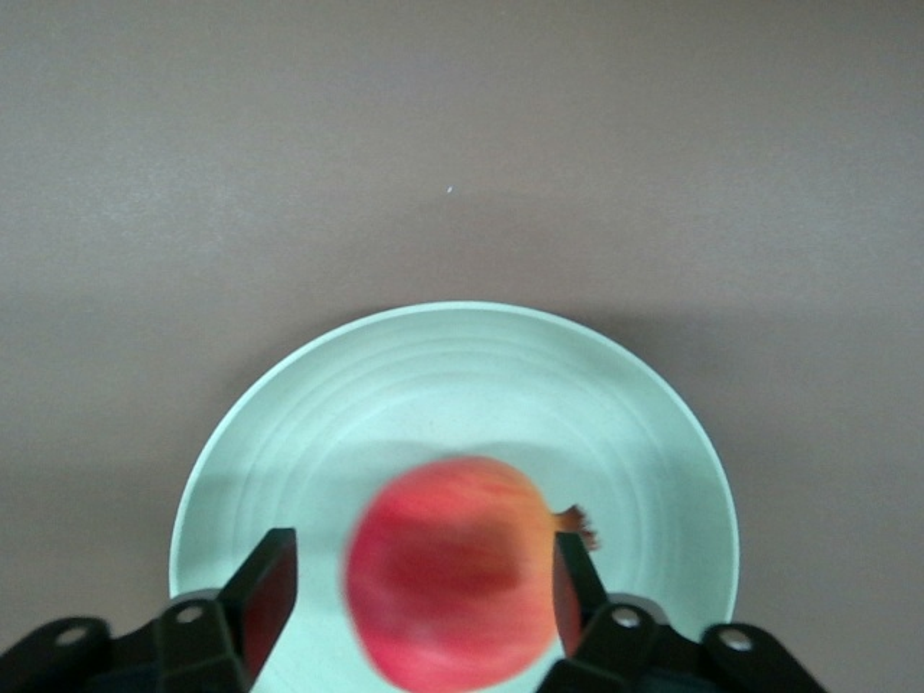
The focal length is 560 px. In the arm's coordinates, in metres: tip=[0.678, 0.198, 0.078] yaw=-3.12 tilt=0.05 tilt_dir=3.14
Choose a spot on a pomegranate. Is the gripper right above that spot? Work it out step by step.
Pomegranate: at (451, 549)
Spot straight below the gripper: (428, 552)
Offset right in the picture ≈ 0.006 m
Offset up in the picture ≈ 0.003 m
Picture right, in the arm's axes = (cos(yaw), sin(yaw)) = (cos(-3.12), sin(-3.12)) = (-1.000, -0.022)
Picture up, in the arm's axes = (-sin(yaw), cos(yaw)) = (0.022, -1.000)
Move = offset right × picture right + offset up × picture up = 0.006 × (-1.000, -0.022) + 0.003 × (0.022, -1.000) = (-0.006, -0.003) m
Target = tip + move = (0.678, 0.198) + (-0.006, -0.003) = (0.672, 0.195) m
Distance to move = √((-0.006)² + (-0.003)²) = 0.007 m
Lined up (within 0.02 m)? 0.007 < 0.02, so yes
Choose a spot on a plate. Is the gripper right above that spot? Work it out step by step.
Plate: at (402, 389)
Spot straight below the gripper: (428, 552)
Offset right in the picture ≈ -0.010 m
Offset up in the picture ≈ 0.035 m
Picture right, in the arm's axes = (cos(yaw), sin(yaw)) = (cos(-3.12), sin(-3.12)) = (-1.000, -0.022)
Picture up, in the arm's axes = (-sin(yaw), cos(yaw)) = (0.022, -1.000)
Move = offset right × picture right + offset up × picture up = -0.010 × (-1.000, -0.022) + 0.035 × (0.022, -1.000) = (0.011, -0.035) m
Target = tip + move = (0.678, 0.198) + (0.011, -0.035) = (0.689, 0.163) m
Distance to move = √(0.011² + (-0.035)²) = 0.037 m
Lined up (within 0.02 m)? 0.037 ≥ 0.02, so no
